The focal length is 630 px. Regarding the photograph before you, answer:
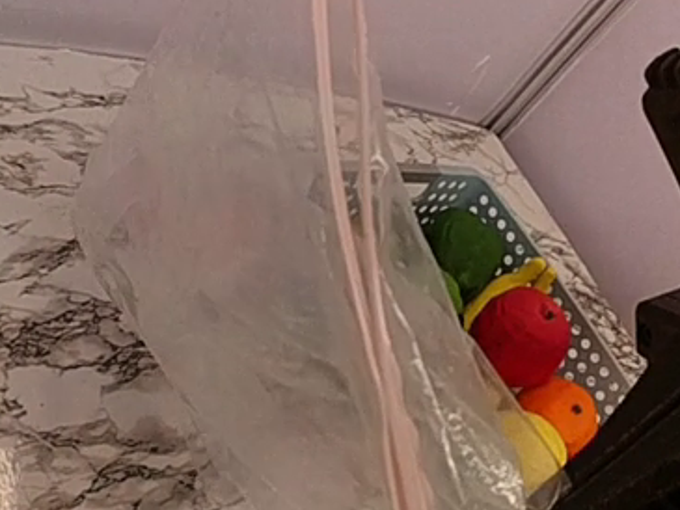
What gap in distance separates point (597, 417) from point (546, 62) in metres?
0.57

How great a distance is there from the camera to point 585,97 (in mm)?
824

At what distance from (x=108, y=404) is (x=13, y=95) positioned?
27.7 cm

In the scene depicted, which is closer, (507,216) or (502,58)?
(507,216)

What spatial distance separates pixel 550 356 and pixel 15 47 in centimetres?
52.5

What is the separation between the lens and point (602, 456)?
133mm

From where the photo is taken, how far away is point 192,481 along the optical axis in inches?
13.23

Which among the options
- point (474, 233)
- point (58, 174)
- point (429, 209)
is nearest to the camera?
point (58, 174)

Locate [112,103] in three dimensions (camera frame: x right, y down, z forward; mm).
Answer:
(-196, -132, 510)

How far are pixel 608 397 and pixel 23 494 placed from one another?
0.45 metres

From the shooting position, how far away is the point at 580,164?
32.35 inches

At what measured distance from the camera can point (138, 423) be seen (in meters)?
0.34

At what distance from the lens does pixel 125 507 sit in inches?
12.01

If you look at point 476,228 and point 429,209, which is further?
point 429,209

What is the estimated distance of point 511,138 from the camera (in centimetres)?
91.1

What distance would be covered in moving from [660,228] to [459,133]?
0.963ft

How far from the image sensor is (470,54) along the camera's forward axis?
791mm

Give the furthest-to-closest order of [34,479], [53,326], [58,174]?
[58,174], [53,326], [34,479]

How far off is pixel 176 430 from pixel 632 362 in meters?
0.56

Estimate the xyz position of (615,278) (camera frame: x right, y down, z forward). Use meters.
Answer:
(0.358, 0.026, 0.766)

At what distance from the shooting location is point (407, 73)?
0.78 metres

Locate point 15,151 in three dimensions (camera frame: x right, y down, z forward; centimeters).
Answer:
(-24.1, -8.0, 42.3)

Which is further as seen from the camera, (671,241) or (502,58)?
(502,58)
